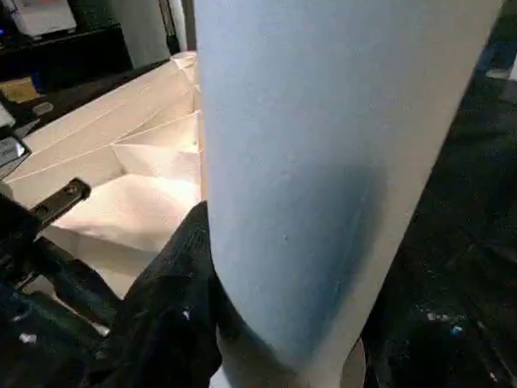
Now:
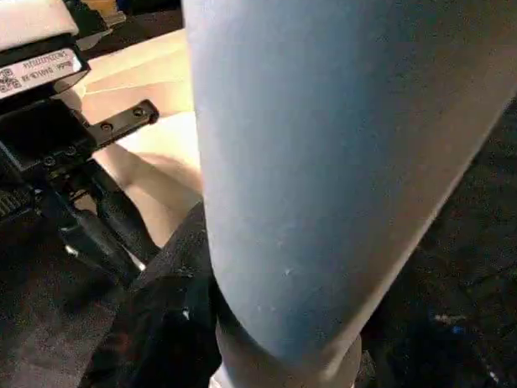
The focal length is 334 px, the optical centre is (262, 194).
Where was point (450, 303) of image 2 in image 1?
on the gripper
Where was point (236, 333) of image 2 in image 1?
on the gripper
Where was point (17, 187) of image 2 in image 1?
out of view
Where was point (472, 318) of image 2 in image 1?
on the gripper
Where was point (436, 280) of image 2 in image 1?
on the gripper
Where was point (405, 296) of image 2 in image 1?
on the gripper
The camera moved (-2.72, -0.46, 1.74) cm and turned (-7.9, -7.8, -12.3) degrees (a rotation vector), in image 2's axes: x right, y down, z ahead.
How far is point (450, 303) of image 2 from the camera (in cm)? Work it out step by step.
Same point in image 1: it moves with the camera, so can't triangulate
Depth by eye ≈ 6.3 cm
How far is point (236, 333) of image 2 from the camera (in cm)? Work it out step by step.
Same point in image 1: it moves with the camera, so can't triangulate
Depth by eye ≈ 7.8 cm
